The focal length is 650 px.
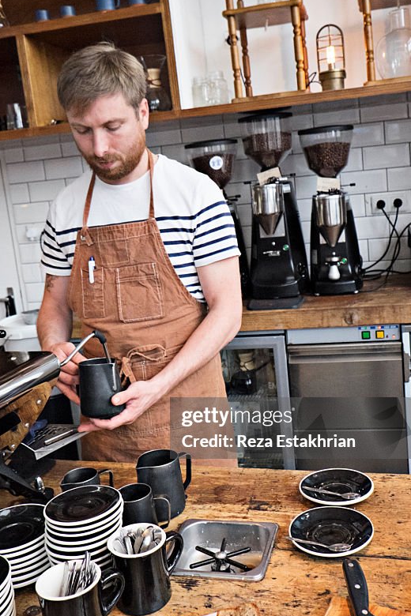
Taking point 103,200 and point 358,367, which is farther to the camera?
point 358,367

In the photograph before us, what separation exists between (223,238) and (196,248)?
0.09 meters

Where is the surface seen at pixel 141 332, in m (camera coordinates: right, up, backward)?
(-0.20, -0.08, -2.05)

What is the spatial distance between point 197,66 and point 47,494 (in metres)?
2.38

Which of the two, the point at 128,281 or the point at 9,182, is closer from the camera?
the point at 128,281

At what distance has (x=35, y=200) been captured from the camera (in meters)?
3.63

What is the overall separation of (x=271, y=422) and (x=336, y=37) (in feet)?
7.77

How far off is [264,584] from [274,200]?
6.41 feet

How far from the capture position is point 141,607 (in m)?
1.02

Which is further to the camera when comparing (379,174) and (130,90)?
(379,174)

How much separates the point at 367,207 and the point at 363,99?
1.72 feet

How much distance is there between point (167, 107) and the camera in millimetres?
3019

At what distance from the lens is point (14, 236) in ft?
12.1

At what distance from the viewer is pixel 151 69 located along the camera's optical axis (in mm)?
2976

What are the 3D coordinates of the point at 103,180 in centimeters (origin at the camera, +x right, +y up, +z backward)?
(-32, 40, -202)

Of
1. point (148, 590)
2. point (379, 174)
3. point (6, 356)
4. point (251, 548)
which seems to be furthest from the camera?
point (379, 174)

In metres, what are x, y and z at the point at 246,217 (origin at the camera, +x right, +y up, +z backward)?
(0.21, 0.47, -3.35)

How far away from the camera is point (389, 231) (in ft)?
10.5

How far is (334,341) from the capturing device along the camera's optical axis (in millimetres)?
2682

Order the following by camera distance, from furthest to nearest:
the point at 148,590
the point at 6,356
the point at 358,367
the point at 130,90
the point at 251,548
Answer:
1. the point at 358,367
2. the point at 130,90
3. the point at 6,356
4. the point at 251,548
5. the point at 148,590

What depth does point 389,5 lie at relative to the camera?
289 cm

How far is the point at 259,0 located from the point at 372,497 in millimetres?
2386

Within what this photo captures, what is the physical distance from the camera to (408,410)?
1.29 metres
